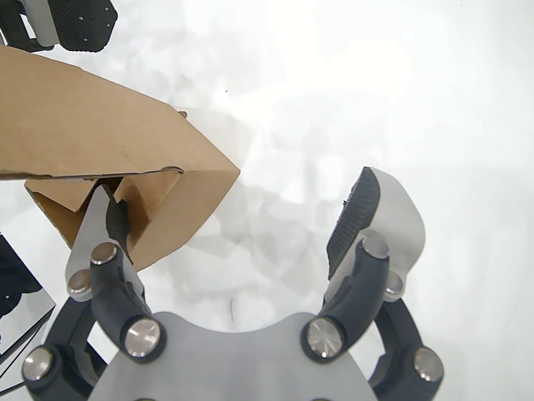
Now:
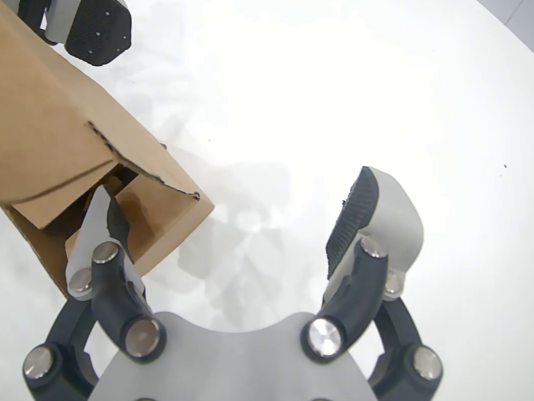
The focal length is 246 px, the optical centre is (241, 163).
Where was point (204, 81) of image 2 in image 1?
[206, 29]
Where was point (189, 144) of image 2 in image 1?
[209, 104]
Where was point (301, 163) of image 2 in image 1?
[339, 87]
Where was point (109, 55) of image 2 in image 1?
[104, 34]
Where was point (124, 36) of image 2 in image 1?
[106, 8]
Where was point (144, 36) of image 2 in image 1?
[136, 6]
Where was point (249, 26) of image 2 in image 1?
out of view
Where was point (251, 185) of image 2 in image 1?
[285, 129]
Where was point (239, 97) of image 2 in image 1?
[247, 33]
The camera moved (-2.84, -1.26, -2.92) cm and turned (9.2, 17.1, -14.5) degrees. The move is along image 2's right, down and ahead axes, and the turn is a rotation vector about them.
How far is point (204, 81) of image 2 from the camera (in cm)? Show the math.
Match in image 1: (206, 29)
Lens distortion: small
Corrected for the turn = (206, 29) rotated by (-9.2, -17.1, 14.5) degrees = (163, 56)
Disparity in x = 163 − 204 = -41 px
Pixels from centre = 163 − 241 = -78 px
Depth = (focal length × move right − pixels from centre × move ahead) / disparity = (246 × (-2.84) − (-78) × (-2.92)) / (-41) = (-698.64 − 227.76) / (-41) = -926.4 / (-41) = 22.6 cm
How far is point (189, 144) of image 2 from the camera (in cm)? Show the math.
Match in image 1: (209, 104)
Lens distortion: small
Corrected for the turn = (209, 104) rotated by (-9.2, -17.1, 14.5) degrees = (144, 125)
Disparity in x = 144 − 189 = -45 px
Pixels from centre = 144 − 241 = -97 px
Depth = (focal length × move right − pixels from centre × move ahead) / disparity = (246 × (-2.84) − (-97) × (-2.92)) / (-45) = (-698.64 − 283.24) / (-45) = -981.88 / (-45) = 21.8 cm
